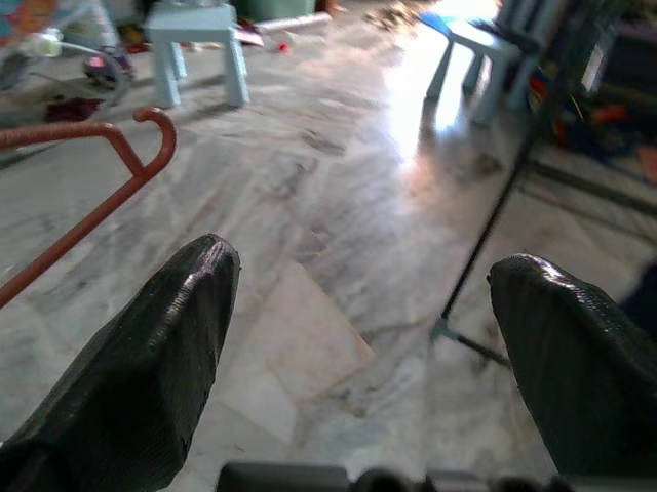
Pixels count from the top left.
(1) The spot at [348, 357] and the spot at [206, 318]: which of them is farther from the lens? Tell me briefly.
Solution: I think the spot at [348, 357].
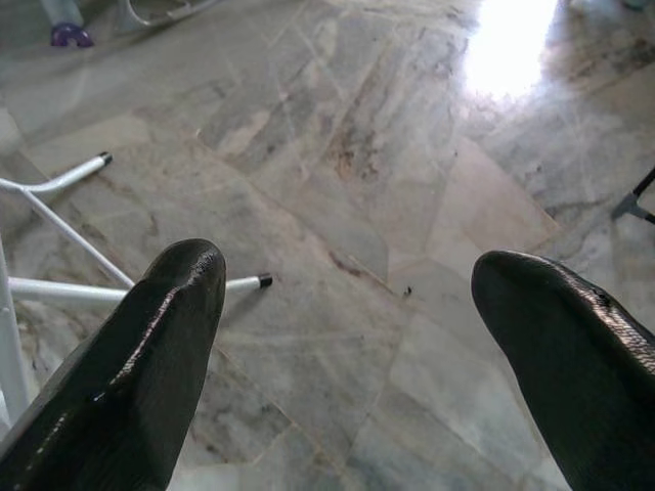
(2) The spot at [501, 421] and the spot at [263, 169]: which of them is farther from the lens? Tell me briefly.
Solution: I think the spot at [263, 169].
